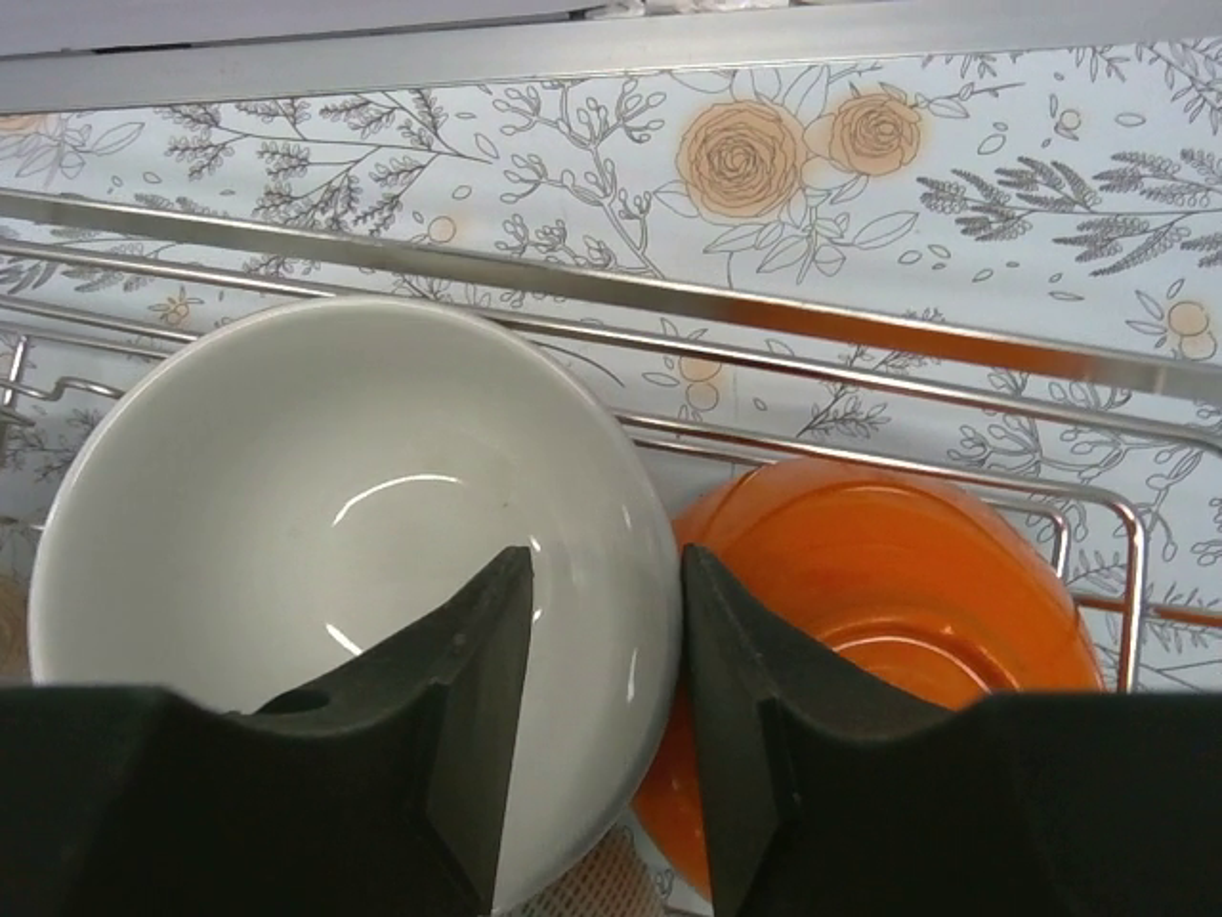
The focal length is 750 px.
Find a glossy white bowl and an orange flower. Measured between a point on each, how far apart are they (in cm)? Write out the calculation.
Glossy white bowl: pixel (302, 482), depth ≈ 15.5 cm
Orange flower: pixel (739, 161), depth ≈ 23.1 cm
Gap in the image plane ≈ 14.2 cm
Depth gap = 23.1 − 15.5 = 7.6 cm
Distance = √(gap in the image plane² + depth gap²) = √(14.2² + 7.6²) = 16.1 cm
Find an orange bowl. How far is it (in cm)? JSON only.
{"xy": [888, 564], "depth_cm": 14.3}
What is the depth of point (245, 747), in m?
0.042
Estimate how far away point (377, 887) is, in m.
0.064
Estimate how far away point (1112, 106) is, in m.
0.219
